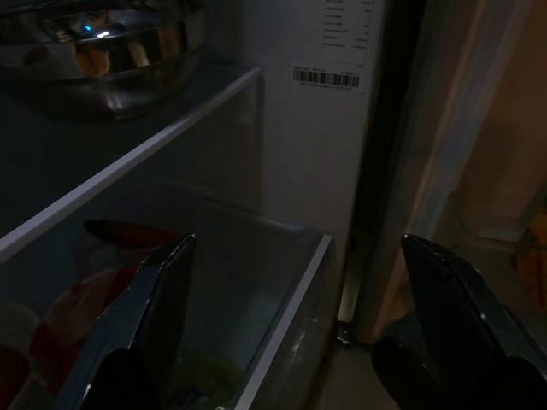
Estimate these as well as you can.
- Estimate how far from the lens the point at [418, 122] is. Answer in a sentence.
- The range from the camera to the point at [418, 122] is 13.8 in.
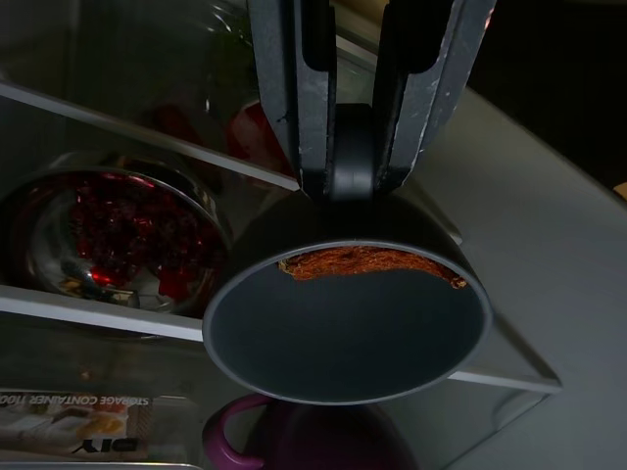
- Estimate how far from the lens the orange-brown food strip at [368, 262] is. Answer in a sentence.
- The range from the camera to the orange-brown food strip at [368, 262] is 5.8 in.
